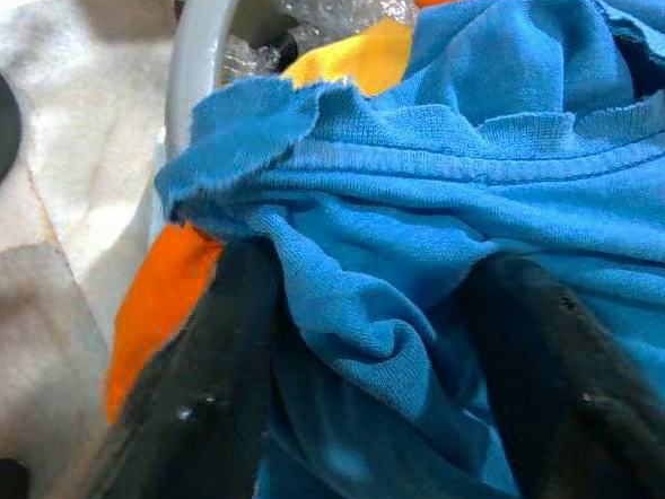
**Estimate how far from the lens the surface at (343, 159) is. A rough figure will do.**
9 cm

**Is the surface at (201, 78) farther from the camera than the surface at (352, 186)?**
yes

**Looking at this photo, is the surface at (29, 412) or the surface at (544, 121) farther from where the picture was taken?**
the surface at (29, 412)

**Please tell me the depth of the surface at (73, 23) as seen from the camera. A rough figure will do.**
70 cm

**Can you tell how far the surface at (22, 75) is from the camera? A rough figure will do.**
65 cm

